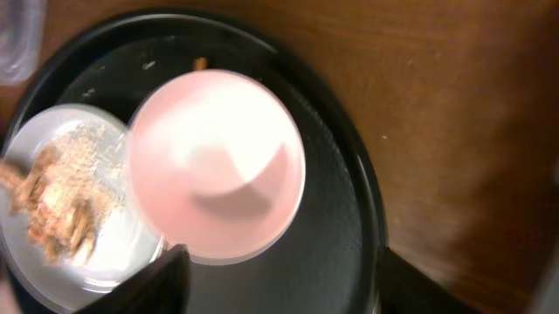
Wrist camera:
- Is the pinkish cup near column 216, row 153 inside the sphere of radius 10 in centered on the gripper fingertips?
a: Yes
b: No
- a: Yes
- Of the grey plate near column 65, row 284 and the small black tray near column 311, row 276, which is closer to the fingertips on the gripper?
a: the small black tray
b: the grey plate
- a: the small black tray
